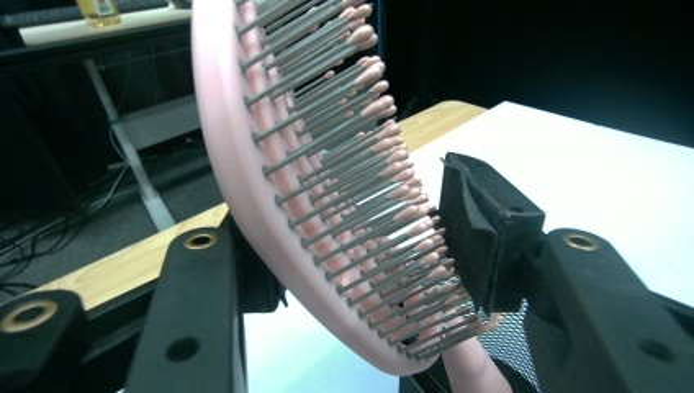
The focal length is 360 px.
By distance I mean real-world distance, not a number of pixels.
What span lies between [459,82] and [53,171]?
146.6 centimetres

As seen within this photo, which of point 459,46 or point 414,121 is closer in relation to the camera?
point 414,121

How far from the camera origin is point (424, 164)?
0.41 metres

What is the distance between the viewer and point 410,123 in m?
0.55

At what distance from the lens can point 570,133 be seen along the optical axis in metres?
0.45

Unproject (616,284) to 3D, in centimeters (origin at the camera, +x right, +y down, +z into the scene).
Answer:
(4.8, 1.6, 6.3)

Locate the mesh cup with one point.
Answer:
(511, 344)

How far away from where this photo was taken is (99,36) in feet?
2.56

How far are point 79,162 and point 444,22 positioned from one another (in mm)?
1496

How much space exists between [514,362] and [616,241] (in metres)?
0.17

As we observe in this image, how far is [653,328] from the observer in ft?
0.18

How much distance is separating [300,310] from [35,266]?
156.7 cm

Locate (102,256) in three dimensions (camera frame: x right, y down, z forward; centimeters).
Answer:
(-93.6, 22.7, 134.8)

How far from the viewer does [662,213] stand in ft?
1.04

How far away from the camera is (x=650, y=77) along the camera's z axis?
2.657 feet

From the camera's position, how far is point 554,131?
45.3cm

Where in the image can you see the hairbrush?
(328, 203)

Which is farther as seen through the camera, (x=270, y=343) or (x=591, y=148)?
(x=591, y=148)

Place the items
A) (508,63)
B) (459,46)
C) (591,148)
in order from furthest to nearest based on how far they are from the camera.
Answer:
1. (459,46)
2. (508,63)
3. (591,148)
